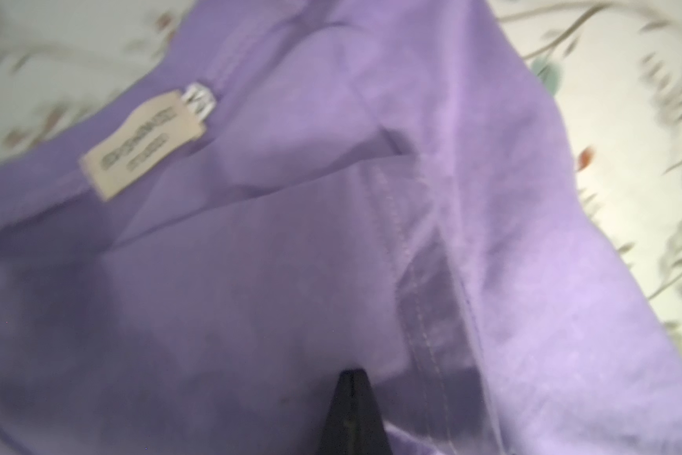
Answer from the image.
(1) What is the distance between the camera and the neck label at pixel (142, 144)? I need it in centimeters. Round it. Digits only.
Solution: 9
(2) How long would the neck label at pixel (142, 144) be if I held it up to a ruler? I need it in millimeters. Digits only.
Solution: 40
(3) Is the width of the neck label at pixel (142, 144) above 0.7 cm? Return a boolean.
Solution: true
